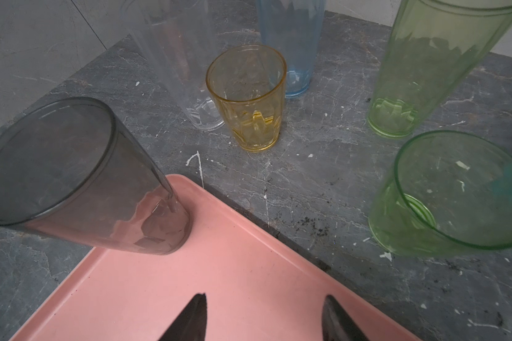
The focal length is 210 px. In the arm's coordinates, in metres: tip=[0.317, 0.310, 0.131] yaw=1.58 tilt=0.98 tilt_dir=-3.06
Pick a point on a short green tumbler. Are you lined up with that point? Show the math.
Short green tumbler: at (489, 203)
Spot straight below the gripper: (273, 305)
Offset right in the image ≈ 0.167 m
Offset up in the image ≈ 0.061 m
Image right, in the arm's axes = (cos(yaw), sin(yaw)) = (cos(1.58), sin(1.58)) = (-0.009, 1.000)
Image up, in the arm's axes = (-sin(yaw), cos(yaw)) = (-1.000, -0.009)
Move = offset right × image right + offset up × image up = 0.167 × (-0.009, 1.000) + 0.061 × (-1.000, -0.009) = (-0.063, 0.166) m
New position = tip + move = (0.317, 0.310) + (-0.063, 0.166) = (0.254, 0.476) m
Length of the move = √((-0.063)² + 0.166²) = 0.178 m
Lined up (within 0.02 m)? 0.178 ≥ 0.02, so no
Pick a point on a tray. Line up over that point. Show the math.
Tray: at (110, 310)
Spot straight below the gripper: (273, 305)
Offset right in the image ≈ -0.165 m
Offset up in the image ≈ -0.003 m
Image right, in the arm's axes = (cos(yaw), sin(yaw)) = (cos(1.58), sin(1.58)) = (-0.009, 1.000)
Image up, in the arm's axes = (-sin(yaw), cos(yaw)) = (-1.000, -0.009)
Move = offset right × image right + offset up × image up = -0.165 × (-0.009, 1.000) + (-0.003) × (-1.000, -0.009) = (0.004, -0.165) m
New position = tip + move = (0.317, 0.310) + (0.004, -0.165) = (0.321, 0.145) m
Length of the move = √(0.004² + (-0.165)²) = 0.165 m
Lined up before the move (within 0.02 m)? 0.165 ≥ 0.02, so no
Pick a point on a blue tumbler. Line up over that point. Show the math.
Blue tumbler: at (289, 19)
Spot straight below the gripper: (273, 305)
Offset right in the image ≈ 0.029 m
Offset up in the image ≈ 0.247 m
Image right, in the arm's axes = (cos(yaw), sin(yaw)) = (cos(1.58), sin(1.58)) = (-0.009, 1.000)
Image up, in the arm's axes = (-sin(yaw), cos(yaw)) = (-1.000, -0.009)
Move = offset right × image right + offset up × image up = 0.029 × (-0.009, 1.000) + 0.247 × (-1.000, -0.009) = (-0.247, 0.027) m
New position = tip + move = (0.317, 0.310) + (-0.247, 0.027) = (0.070, 0.337) m
Length of the move = √((-0.247)² + 0.027²) = 0.248 m
Lined up before the move (within 0.02 m)? 0.248 ≥ 0.02, so no
